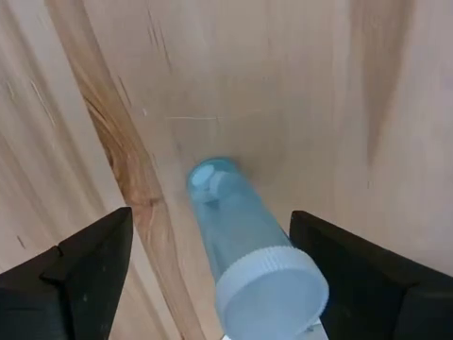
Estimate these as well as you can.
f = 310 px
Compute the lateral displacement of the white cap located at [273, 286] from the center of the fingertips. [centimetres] right by 1.1
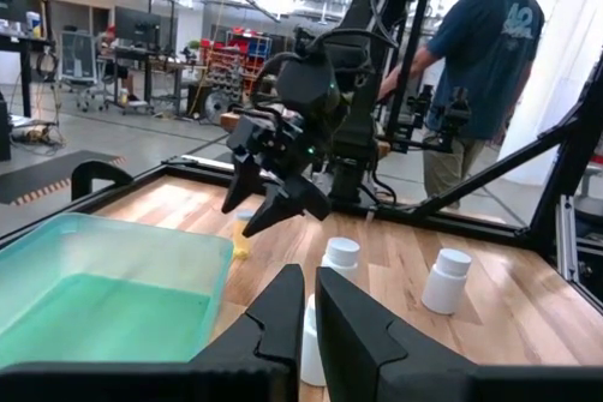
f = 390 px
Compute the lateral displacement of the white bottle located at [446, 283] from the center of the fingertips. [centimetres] right by 18.7
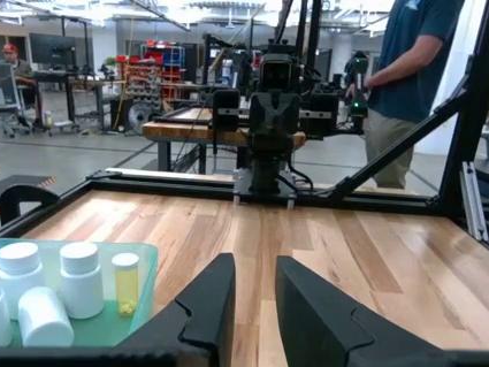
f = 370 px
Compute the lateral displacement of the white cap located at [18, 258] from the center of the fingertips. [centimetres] left by 20.9
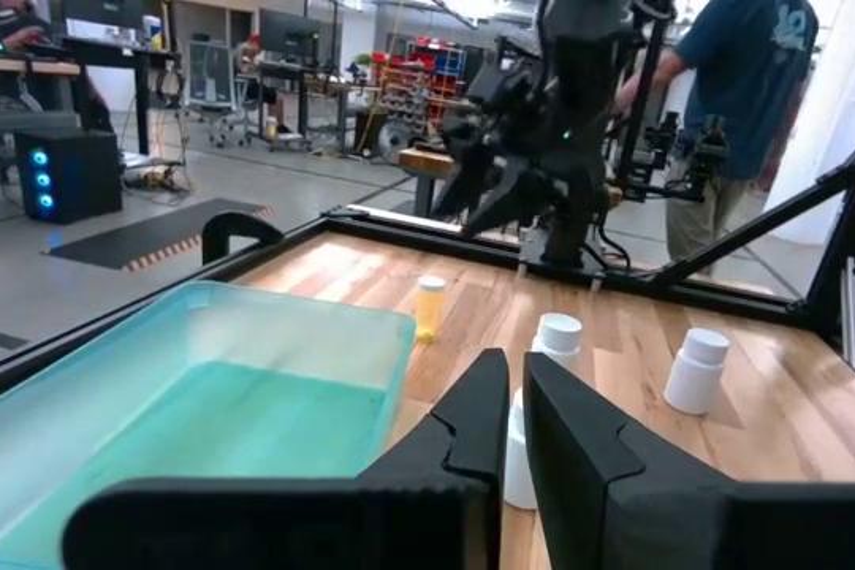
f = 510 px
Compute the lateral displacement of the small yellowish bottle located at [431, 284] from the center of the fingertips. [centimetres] left by 5.4
